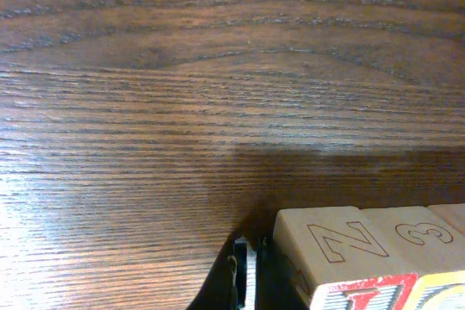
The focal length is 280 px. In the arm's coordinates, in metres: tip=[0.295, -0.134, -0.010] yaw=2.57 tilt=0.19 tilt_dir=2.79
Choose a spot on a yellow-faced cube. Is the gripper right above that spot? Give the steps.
Yellow-faced cube: pixel (459, 271)
Where the gripper would land: (237, 254)
Offset right in the picture ≈ 0.057 m
Offset up in the picture ≈ 0.011 m, ignoring height (the point only appears below the landing spot because of the viewpoint)
Picture right, in the arm's axes = (cos(yaw), sin(yaw)) = (cos(2.57), sin(2.57)) = (-0.841, 0.541)
Picture up, in the arm's axes = (-sin(yaw), cos(yaw)) = (-0.541, -0.841)
Move = offset right · picture right + offset up · picture up = 0.057 · (-0.841, 0.541) + 0.011 · (-0.541, -0.841) = (-0.054, 0.022) m
Goal = tip + move = (0.295, -0.134) + (-0.054, 0.022) = (0.241, -0.112) m
Distance to move = √((-0.054)² + 0.022²) = 0.058 m
Lined up (within 0.02 m)? 0.058 ≥ 0.02, so no
